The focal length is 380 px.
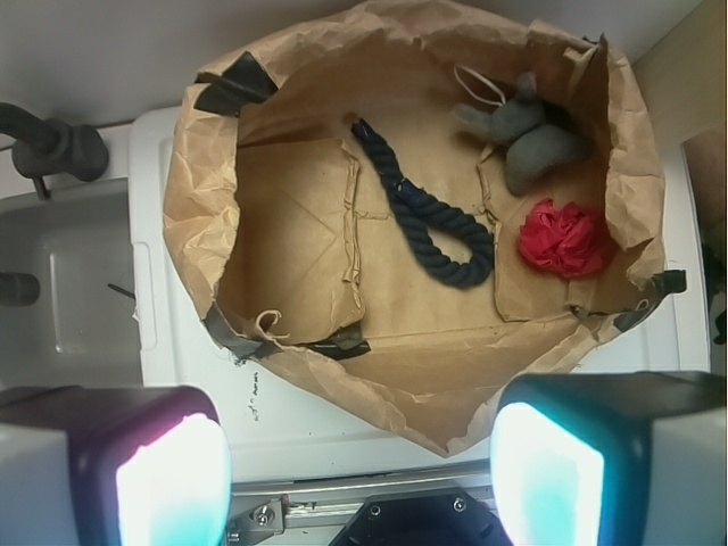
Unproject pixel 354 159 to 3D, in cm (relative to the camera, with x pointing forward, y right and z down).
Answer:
(28.1, 0.6, -8.9)

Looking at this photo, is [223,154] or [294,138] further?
[294,138]

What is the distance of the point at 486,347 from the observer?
25.6 cm

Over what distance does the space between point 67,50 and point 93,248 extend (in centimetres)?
19.8

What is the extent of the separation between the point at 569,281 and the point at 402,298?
0.121 metres

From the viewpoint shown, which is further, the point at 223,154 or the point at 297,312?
the point at 297,312

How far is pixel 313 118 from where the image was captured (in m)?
0.281

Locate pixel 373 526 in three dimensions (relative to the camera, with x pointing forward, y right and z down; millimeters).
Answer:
(260, 20, 177)

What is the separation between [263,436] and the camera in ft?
0.917

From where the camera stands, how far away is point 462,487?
0.880 ft

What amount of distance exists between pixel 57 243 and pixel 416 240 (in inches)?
14.01

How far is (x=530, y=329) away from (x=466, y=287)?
54 millimetres

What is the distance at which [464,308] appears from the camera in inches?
11.11

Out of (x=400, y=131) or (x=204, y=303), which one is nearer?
(x=204, y=303)

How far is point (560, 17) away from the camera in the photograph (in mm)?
230

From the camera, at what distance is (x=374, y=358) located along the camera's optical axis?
0.268 meters

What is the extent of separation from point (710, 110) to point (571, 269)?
0.460 feet

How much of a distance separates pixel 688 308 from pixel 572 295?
0.360 ft

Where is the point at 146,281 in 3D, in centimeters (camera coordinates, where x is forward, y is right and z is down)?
(28.5, -15.4, 0.2)

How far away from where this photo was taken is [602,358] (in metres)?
0.274

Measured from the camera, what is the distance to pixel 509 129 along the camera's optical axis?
0.243 m
